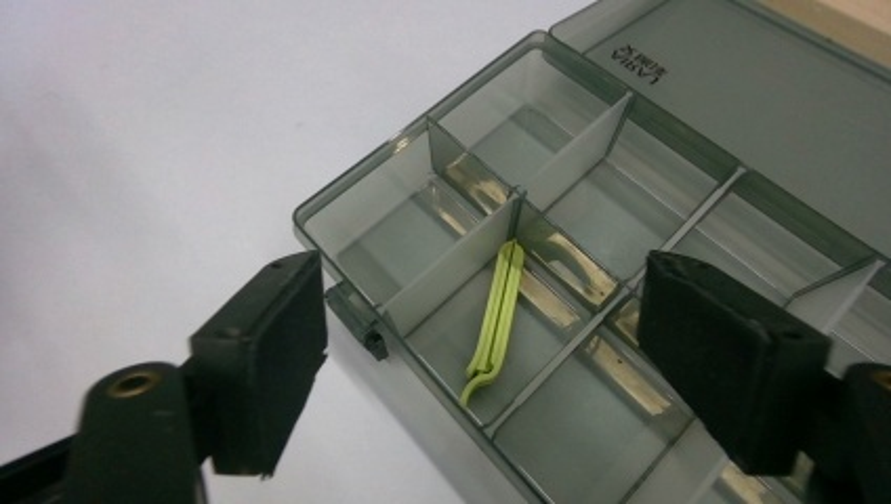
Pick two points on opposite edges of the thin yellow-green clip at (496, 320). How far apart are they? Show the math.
Physical size ≈ 5.9 cm
Endpoints: (479, 386), (517, 244)
Size in the image = √((517 - 479)² + (386 - 244)²) = 147 px
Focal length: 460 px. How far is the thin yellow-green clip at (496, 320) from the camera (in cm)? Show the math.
Depth = focal length × physical size / size in the image = 460 × 5.9 / 147 = 18.5 cm
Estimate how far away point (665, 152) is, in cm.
19.4
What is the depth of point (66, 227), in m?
0.210
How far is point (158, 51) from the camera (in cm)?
25.5
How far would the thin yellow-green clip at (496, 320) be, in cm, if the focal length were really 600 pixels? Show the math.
Depth = focal length × physical size / size in the image = 600 × 5.9 / 147 = 24.1 cm
